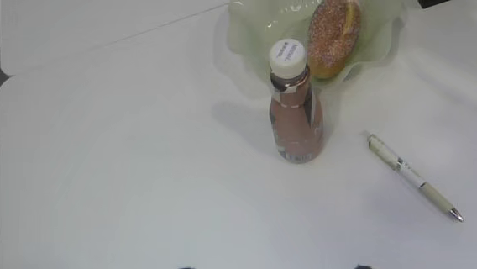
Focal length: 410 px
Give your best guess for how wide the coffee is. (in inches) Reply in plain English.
Looks like 2 in.
